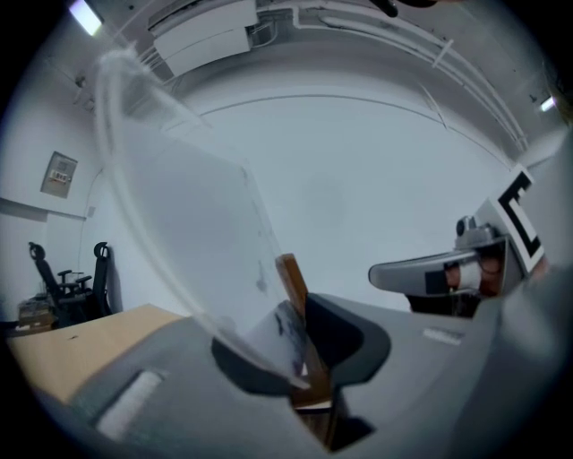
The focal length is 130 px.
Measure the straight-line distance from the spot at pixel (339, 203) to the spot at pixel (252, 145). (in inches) 21.8 inches.
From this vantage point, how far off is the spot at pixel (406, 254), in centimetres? 54.1 centimetres.
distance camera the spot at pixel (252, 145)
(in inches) 26.1 inches.
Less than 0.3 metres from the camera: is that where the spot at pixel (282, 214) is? No.
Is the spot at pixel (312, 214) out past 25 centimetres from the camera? Yes.
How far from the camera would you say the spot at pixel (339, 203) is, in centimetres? 59.6 centimetres.
